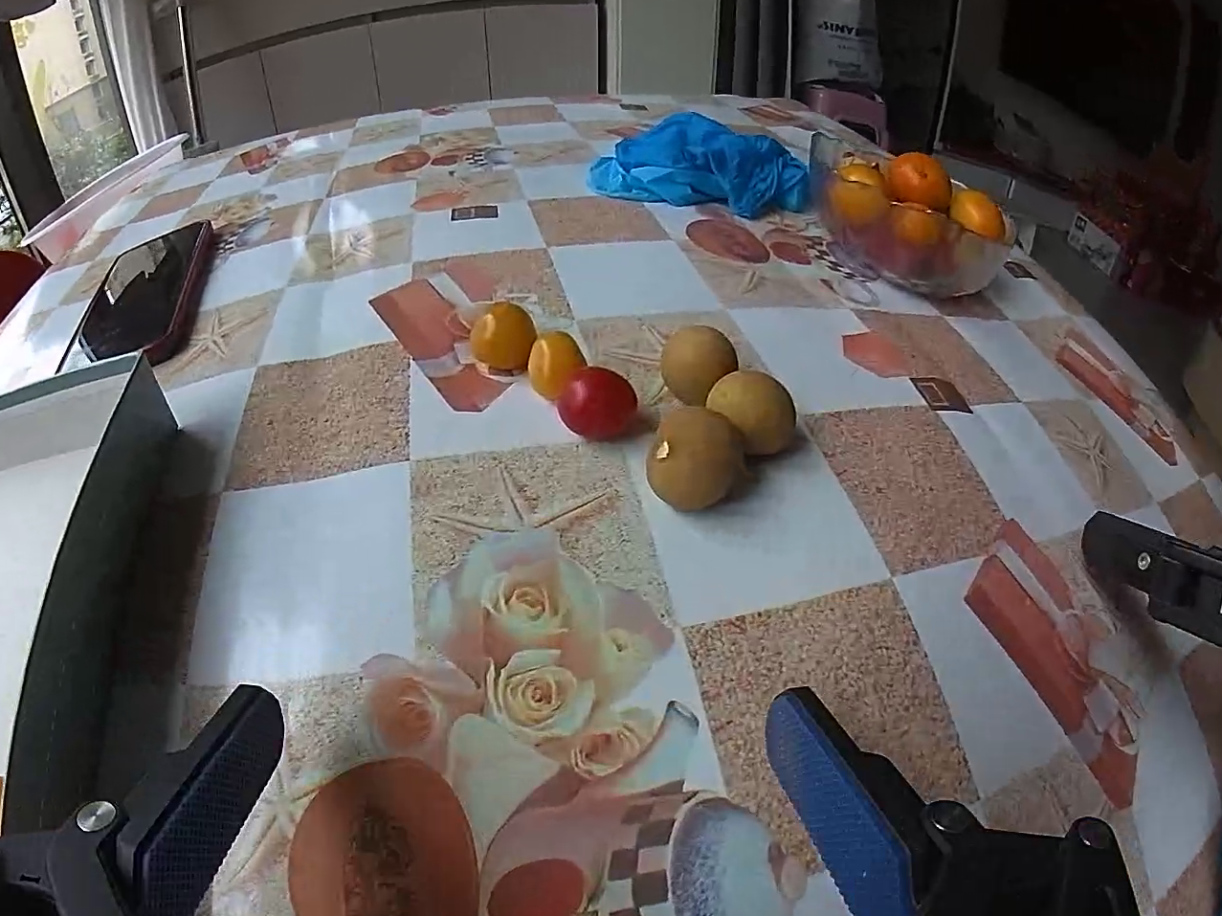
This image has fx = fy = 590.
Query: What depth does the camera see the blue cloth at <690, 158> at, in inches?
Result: roughly 10.9 in
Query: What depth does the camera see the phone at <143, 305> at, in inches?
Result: roughly 9.8 in
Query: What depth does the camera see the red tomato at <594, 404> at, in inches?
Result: roughly 6.5 in
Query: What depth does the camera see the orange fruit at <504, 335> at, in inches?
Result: roughly 7.5 in
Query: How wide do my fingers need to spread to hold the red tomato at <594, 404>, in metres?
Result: roughly 0.021 m
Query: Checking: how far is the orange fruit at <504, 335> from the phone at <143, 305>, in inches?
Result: roughly 8.2 in
